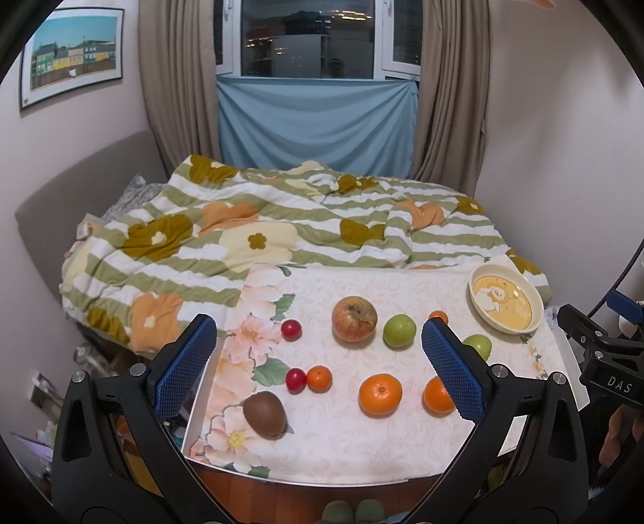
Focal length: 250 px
Measured across, the large red-yellow apple comes to 7 cm.
Comparing how far the green-striped flowered quilt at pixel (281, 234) and the brown kiwi are from the camera, the farther is the green-striped flowered quilt.
Measured from the camera, the floral tablecloth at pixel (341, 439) is 25 cm away.
